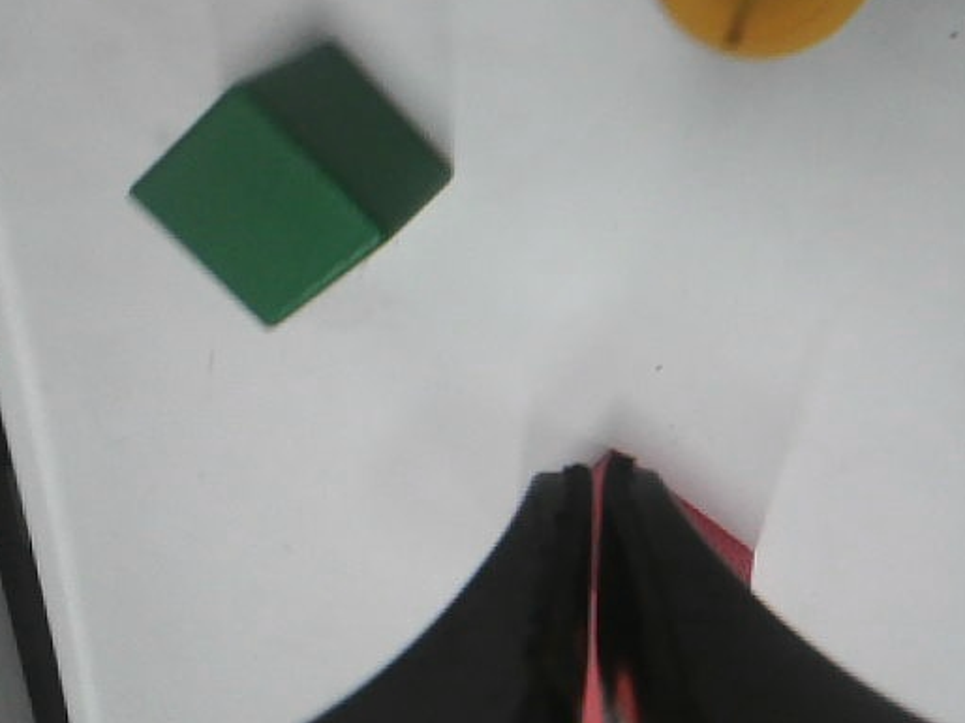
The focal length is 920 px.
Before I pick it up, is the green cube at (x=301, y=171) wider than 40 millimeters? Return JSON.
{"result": true}
